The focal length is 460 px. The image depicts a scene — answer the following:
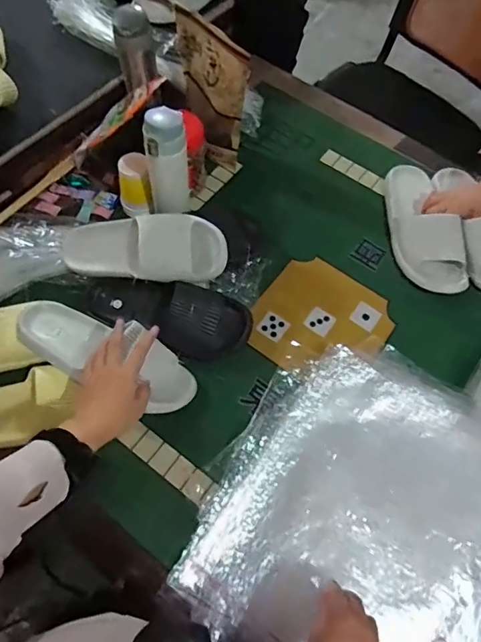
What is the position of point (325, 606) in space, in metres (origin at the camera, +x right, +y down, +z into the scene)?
(0.096, 0.322, 0.520)

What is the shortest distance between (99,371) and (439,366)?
0.51 meters

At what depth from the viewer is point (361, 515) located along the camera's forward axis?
1.995ft

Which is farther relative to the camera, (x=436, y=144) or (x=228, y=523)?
(x=436, y=144)

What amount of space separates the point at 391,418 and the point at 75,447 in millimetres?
440

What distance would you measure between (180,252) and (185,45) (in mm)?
383

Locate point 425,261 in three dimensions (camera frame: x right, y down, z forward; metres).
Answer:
(0.317, -0.102, 0.789)

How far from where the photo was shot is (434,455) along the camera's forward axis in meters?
0.65

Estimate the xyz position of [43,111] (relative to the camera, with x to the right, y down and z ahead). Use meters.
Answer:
(-0.338, -0.360, 0.790)

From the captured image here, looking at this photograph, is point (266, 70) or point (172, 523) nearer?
point (172, 523)

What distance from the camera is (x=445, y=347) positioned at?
0.74 m

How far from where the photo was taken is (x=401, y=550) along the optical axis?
1.946 ft

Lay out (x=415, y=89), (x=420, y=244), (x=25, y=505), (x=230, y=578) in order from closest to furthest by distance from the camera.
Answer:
(x=25, y=505), (x=230, y=578), (x=420, y=244), (x=415, y=89)

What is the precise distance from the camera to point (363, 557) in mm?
588

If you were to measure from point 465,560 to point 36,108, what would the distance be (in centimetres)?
94.3

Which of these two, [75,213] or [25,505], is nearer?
[25,505]

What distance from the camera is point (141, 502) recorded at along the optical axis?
68.3 cm

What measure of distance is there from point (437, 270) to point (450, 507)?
0.38 meters

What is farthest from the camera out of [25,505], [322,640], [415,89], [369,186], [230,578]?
[415,89]

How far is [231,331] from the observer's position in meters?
0.71

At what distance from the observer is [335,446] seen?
0.65 m

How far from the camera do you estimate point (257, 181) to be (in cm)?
87.7

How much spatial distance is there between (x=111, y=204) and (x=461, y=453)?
2.317 ft
